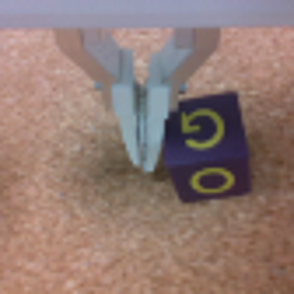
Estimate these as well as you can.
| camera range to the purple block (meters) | 0.146 |
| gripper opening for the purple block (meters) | 0.033 |
